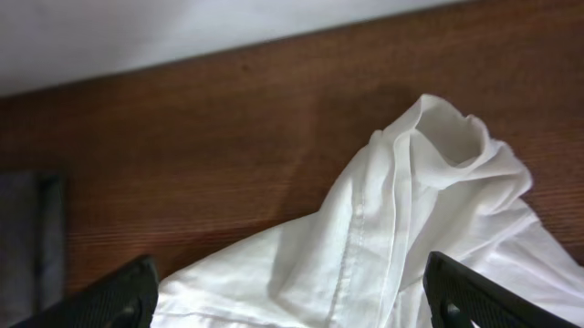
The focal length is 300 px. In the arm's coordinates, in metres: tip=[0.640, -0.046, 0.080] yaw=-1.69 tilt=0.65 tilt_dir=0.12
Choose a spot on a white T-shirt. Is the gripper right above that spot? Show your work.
White T-shirt: pixel (429, 188)
Where the gripper would land: (312, 248)
Error right in the image ~ 0.063 m
Error up in the image ~ 0.033 m
Image right, in the arm's axes = (cos(yaw), sin(yaw)) = (cos(-1.69), sin(-1.69)) = (-0.119, -0.993)
Image up, in the arm's axes = (-sin(yaw), cos(yaw)) = (0.993, -0.119)
Move = error right * image right + error up * image up = 0.063 * (-0.119, -0.993) + 0.033 * (0.993, -0.119) = (0.025, -0.066) m
Target = tip + move = (0.640, -0.046) + (0.025, -0.066) = (0.665, -0.112) m
Length of the move = sqrt(0.025**2 + (-0.066)**2) = 0.071 m
Lined up (within 0.02 m)? 0.071 >= 0.02, so no
